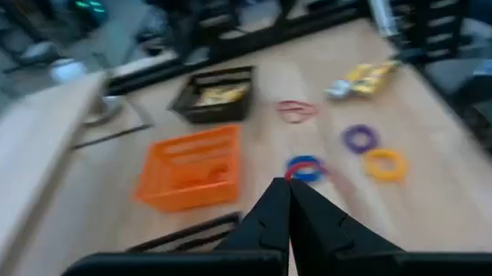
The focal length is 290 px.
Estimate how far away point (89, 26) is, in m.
4.098
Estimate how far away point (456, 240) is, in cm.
30.8
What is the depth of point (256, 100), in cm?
58.3
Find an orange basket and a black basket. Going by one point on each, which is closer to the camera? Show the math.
Orange basket: pixel (189, 176), depth ≈ 48.5 cm
Black basket: pixel (231, 111), depth ≈ 53.6 cm
Comparison: 48.5 < 53.6
Closer: orange basket
